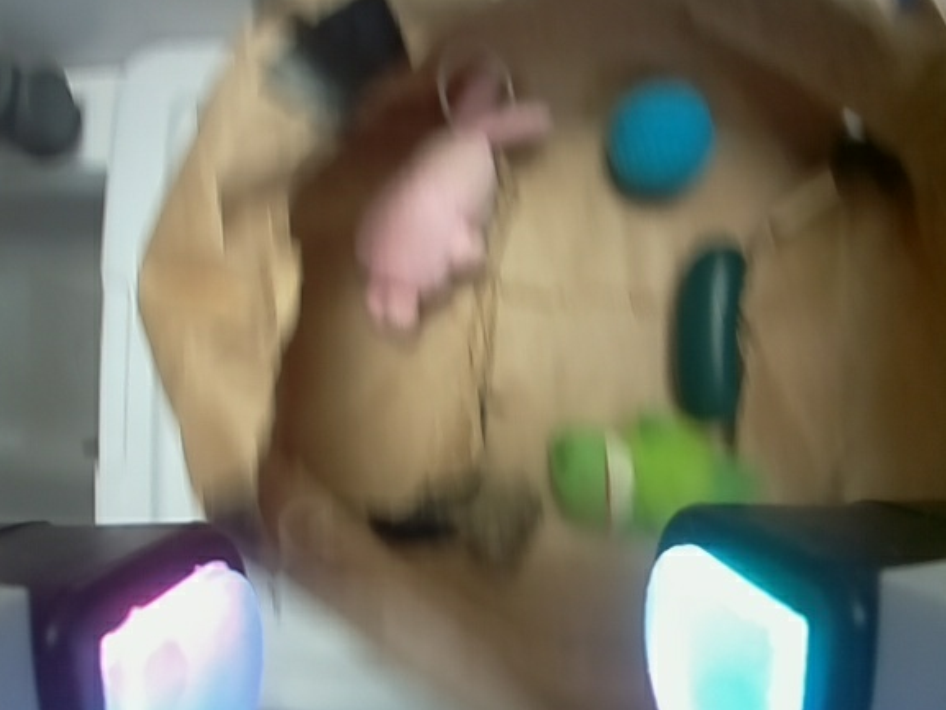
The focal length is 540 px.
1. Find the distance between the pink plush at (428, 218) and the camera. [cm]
19.6 cm
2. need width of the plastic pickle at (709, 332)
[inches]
1.0 in
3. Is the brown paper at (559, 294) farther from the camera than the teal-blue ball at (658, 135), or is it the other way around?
The brown paper
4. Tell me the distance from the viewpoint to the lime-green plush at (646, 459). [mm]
199 mm
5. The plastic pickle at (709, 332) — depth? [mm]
206 mm
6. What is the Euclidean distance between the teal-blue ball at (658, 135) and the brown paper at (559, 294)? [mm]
70 mm
